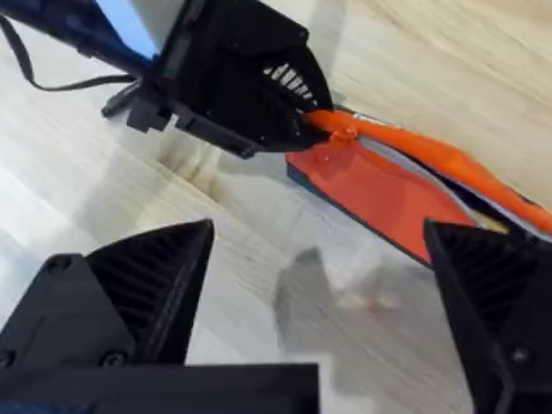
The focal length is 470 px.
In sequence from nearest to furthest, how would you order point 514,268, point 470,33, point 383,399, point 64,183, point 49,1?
point 514,268
point 49,1
point 383,399
point 470,33
point 64,183

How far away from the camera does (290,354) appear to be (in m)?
0.39

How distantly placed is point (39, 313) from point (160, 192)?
1.038ft

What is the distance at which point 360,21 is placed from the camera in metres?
0.43

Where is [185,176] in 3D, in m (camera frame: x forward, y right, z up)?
(0.437, -0.083, 0.028)

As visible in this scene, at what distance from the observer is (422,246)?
13.56 inches

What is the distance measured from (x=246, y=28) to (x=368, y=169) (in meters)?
0.13

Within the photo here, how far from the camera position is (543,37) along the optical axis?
0.39 m

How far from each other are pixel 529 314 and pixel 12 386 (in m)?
0.12

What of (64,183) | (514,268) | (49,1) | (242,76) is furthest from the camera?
(64,183)

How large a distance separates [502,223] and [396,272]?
0.11 m

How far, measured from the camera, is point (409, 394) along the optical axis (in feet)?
1.20

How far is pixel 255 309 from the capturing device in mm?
404

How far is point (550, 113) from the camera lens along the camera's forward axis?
377mm

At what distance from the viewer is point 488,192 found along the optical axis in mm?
285

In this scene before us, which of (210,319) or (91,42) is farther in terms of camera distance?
(210,319)

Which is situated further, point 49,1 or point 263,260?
point 263,260

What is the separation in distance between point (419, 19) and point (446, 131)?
10.9 centimetres

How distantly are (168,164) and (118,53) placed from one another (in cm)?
19.5

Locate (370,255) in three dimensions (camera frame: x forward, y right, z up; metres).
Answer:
(0.390, 0.080, -0.041)

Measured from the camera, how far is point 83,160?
0.46 metres

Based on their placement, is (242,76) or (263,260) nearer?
(242,76)

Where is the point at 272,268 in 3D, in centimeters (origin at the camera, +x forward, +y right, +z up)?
(40.6, -0.3, -5.3)
